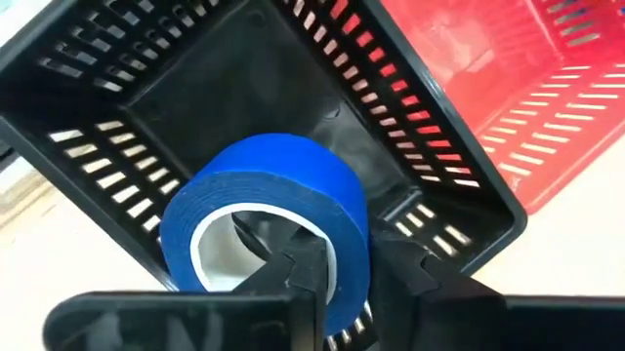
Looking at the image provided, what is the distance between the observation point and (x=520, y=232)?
119 millimetres

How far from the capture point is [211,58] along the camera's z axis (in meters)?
0.146

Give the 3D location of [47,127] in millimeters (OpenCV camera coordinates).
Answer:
(-85, -16, 99)

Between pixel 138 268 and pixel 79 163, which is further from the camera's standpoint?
pixel 138 268

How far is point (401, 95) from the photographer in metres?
0.123

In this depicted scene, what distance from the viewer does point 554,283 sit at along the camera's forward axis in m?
0.196

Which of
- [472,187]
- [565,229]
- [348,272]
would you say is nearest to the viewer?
[348,272]

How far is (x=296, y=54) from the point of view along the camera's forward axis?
0.497 feet

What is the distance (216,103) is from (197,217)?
0.079 m

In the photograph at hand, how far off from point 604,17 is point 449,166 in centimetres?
11.0

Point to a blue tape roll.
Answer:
[268,209]

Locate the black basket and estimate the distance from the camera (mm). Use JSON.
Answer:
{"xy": [195, 88], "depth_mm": 147}

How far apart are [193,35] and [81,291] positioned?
0.133 meters

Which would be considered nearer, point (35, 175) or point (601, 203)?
point (35, 175)

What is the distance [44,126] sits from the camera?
9.9 cm

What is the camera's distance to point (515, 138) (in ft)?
0.483

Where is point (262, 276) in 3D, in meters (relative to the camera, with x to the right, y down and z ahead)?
(-0.011, 0.020, 0.064)

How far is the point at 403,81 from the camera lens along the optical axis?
0.380 ft

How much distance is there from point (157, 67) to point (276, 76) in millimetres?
53
